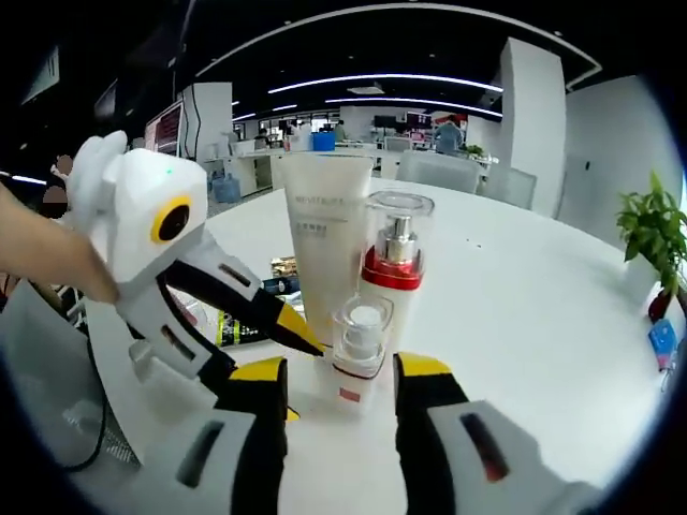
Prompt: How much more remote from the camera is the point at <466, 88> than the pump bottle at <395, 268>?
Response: 328 cm

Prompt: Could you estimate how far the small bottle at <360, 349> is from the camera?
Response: 11 cm

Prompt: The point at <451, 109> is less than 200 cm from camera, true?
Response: no

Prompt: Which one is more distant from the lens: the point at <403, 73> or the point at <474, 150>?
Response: the point at <474, 150>

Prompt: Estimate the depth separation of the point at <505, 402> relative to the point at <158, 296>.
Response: 4 cm

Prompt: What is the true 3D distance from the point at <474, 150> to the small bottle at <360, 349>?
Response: 531 cm

